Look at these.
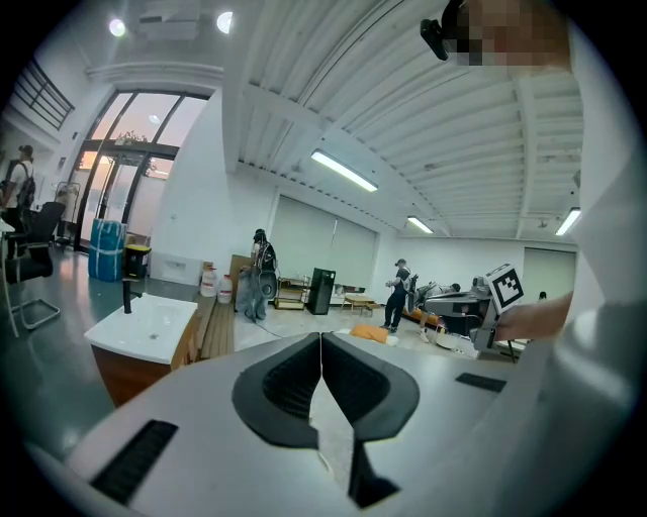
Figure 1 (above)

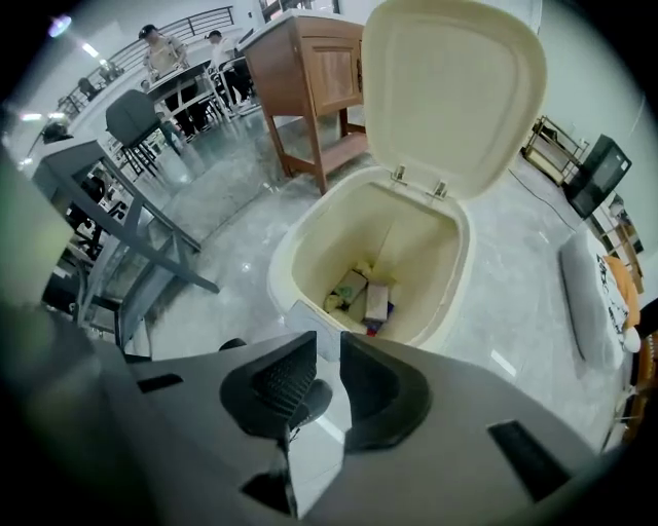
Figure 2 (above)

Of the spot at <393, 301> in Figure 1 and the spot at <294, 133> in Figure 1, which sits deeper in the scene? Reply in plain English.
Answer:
Between the spot at <393, 301> in Figure 1 and the spot at <294, 133> in Figure 1, the object deeper in the scene is the spot at <393, 301> in Figure 1.
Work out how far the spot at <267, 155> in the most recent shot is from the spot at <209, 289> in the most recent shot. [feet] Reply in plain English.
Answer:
A straight line from the spot at <267, 155> in the most recent shot to the spot at <209, 289> in the most recent shot would be 2.5 ft long.
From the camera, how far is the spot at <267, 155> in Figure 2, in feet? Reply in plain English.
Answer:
In camera coordinates, the spot at <267, 155> in Figure 2 has a depth of 2.5 ft.
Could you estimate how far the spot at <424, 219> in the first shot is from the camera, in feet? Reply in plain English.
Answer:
In camera coordinates, the spot at <424, 219> in the first shot has a depth of 12.1 ft.
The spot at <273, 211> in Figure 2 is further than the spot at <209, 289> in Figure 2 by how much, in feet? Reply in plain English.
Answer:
Subtracting the depth of the spot at <209, 289> in Figure 2 from that of the spot at <273, 211> in Figure 2 gives 0.7 ft.
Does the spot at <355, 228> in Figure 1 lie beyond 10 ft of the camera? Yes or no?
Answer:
yes
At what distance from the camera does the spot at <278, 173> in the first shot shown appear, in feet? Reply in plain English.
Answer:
The image puts the spot at <278, 173> in the first shot shown at a depth of 9.9 ft.
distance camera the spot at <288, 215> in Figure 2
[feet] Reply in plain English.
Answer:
Looking through the camera, the spot at <288, 215> in Figure 2 is about 2.5 ft away.
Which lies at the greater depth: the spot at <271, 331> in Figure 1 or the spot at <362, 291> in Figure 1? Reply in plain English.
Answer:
Between the spot at <271, 331> in Figure 1 and the spot at <362, 291> in Figure 1, the more distant from the lens is the spot at <362, 291> in Figure 1.
